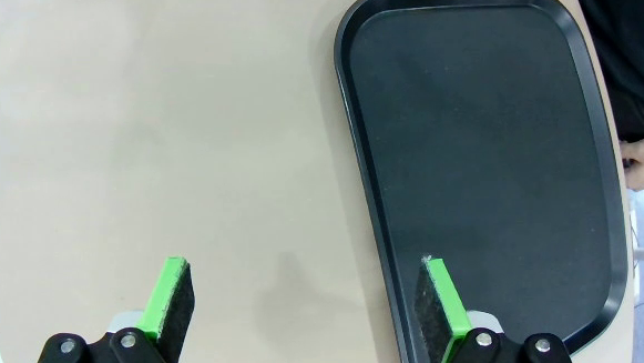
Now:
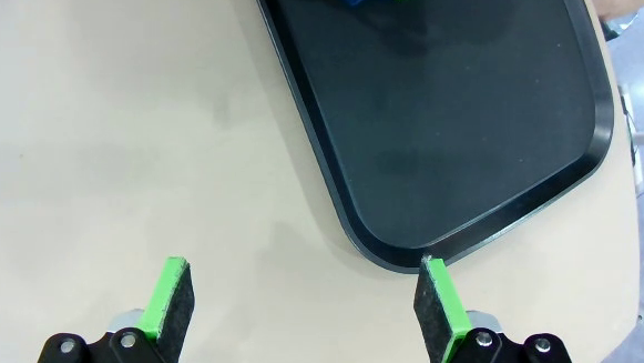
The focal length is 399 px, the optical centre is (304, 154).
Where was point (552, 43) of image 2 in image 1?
[589, 234]
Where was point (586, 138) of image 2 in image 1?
[599, 306]
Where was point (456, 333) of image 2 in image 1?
on the gripper
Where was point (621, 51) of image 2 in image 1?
hidden
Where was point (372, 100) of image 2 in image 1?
hidden
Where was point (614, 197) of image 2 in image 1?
[614, 350]
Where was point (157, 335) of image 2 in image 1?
on the gripper
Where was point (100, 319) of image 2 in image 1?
out of view
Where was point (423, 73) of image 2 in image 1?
[489, 270]
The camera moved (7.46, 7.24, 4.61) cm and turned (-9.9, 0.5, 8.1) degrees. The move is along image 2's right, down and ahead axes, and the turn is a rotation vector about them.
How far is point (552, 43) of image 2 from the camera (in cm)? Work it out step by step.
Match in image 1: (589, 234)
Lens distortion: too large to triangulate
Depth ~ 26.8 cm
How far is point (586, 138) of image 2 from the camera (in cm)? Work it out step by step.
Match in image 1: (599, 306)
Lens distortion: too large to triangulate
Depth ~ 27.9 cm
